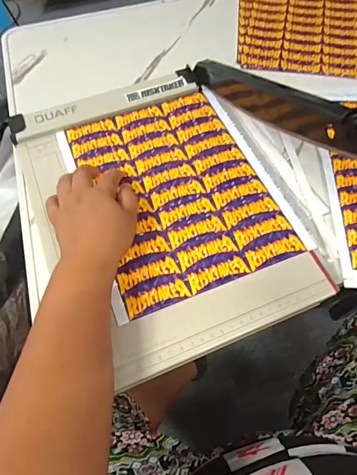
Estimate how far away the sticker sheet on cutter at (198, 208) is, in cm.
39.3
